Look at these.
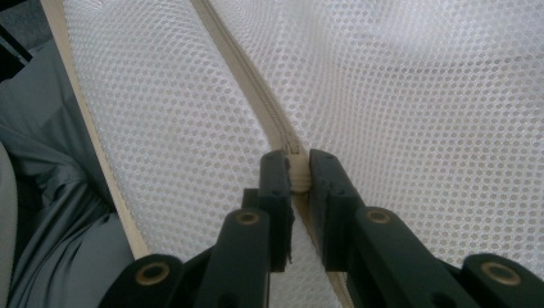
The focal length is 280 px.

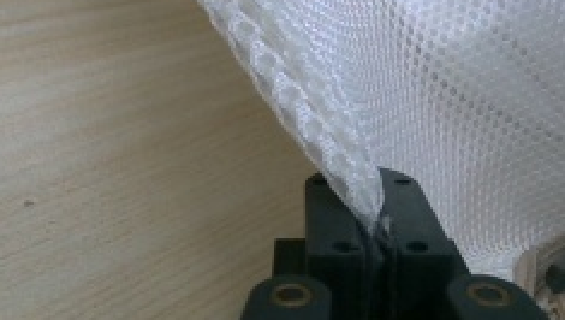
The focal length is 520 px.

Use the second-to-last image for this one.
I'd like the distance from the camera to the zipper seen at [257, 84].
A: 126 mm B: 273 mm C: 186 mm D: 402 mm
A

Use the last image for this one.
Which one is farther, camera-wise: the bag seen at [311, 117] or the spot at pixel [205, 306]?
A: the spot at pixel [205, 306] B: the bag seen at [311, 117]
A

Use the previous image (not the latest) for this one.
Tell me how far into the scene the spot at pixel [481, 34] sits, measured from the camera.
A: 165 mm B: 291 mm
A

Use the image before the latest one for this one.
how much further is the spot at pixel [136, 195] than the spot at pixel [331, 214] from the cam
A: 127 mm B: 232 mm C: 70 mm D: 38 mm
D

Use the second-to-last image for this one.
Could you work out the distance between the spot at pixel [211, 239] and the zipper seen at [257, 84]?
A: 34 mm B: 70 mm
B

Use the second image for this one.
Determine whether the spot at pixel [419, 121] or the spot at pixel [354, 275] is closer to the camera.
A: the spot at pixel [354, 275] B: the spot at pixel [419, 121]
A

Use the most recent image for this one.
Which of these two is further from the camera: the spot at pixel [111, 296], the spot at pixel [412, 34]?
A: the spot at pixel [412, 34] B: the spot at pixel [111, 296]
A

